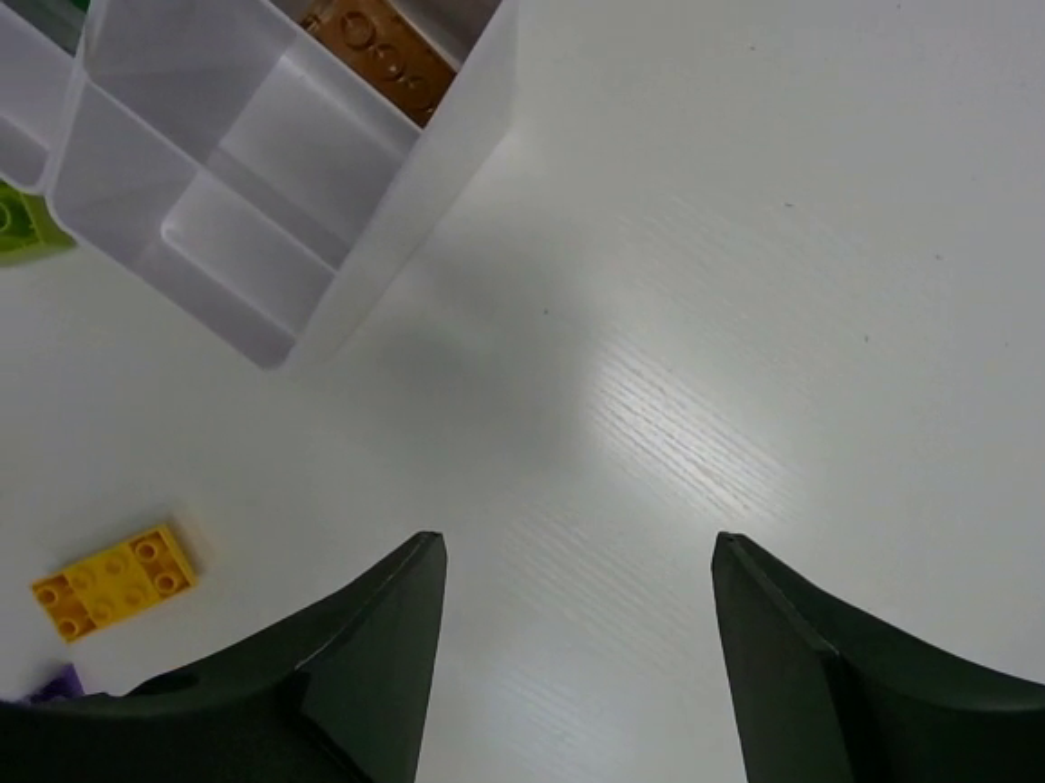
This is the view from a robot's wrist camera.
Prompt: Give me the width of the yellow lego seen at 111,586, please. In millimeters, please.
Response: I'd estimate 30mm.

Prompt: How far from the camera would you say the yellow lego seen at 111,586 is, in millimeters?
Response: The depth is 312mm.

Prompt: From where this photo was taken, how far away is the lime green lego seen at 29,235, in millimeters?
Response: That's 284mm.

